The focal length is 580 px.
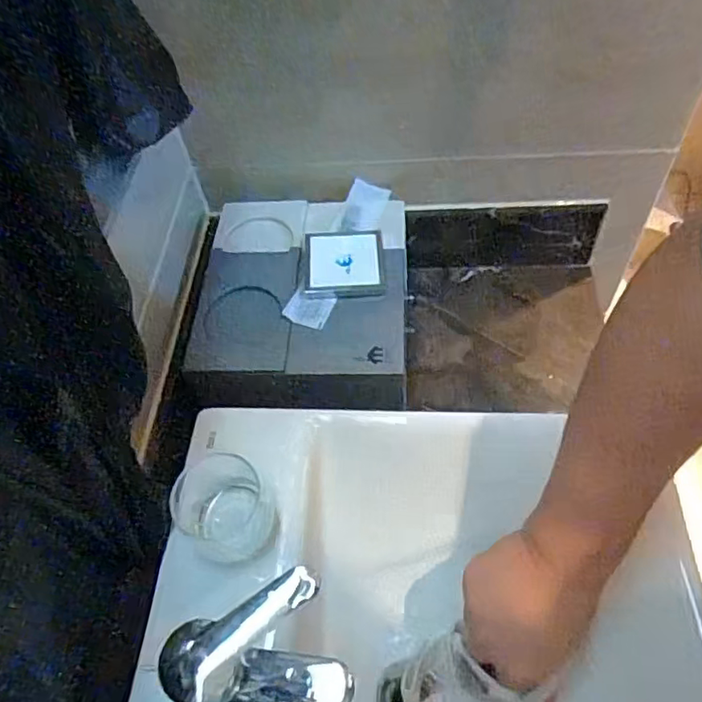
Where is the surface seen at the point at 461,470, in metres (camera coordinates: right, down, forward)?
(0.105, 0.114, 0.552)

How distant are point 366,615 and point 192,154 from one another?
1.760 feet

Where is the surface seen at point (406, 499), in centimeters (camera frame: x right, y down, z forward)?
(5.3, 14.2, 55.5)

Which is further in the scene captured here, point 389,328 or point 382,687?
point 389,328

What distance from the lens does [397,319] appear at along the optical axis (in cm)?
61.3

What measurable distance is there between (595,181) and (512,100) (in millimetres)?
157

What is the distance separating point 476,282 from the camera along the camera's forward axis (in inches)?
33.10

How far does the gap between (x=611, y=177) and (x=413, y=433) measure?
43.6 cm

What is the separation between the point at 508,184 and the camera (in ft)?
2.427

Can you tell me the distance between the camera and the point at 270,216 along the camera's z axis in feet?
2.335

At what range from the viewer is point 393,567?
0.546 meters

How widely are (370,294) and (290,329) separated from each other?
96 millimetres

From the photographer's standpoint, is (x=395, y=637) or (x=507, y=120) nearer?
(x=395, y=637)

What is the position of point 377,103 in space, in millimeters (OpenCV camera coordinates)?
(29, -276, 645)

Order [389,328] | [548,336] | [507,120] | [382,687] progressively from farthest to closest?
[548,336], [507,120], [389,328], [382,687]

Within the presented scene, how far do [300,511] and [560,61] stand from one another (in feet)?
1.857

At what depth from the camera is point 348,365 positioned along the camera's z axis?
58.7 centimetres

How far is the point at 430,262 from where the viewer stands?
82.2 cm

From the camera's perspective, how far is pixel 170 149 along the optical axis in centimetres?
67.0

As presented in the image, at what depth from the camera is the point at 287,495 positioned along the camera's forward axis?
1.748 feet

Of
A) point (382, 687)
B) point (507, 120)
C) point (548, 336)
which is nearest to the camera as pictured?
point (382, 687)

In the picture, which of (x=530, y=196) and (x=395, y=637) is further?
(x=530, y=196)

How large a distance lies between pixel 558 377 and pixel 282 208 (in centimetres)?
40.2
